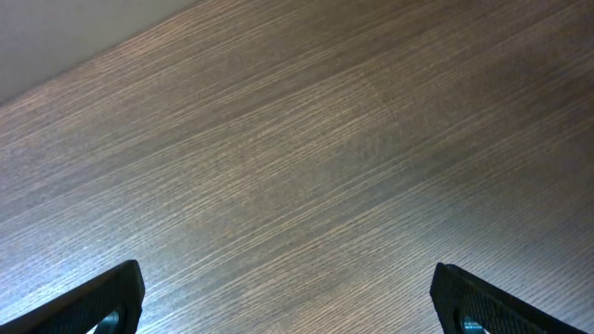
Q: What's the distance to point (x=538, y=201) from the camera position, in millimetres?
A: 246
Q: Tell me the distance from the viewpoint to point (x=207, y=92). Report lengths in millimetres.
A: 270
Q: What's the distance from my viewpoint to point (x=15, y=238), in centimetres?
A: 24.8
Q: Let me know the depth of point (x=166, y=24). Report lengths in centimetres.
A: 28.5
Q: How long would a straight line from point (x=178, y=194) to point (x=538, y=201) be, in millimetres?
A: 299
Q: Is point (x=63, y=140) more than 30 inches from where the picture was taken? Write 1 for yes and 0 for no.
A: 0
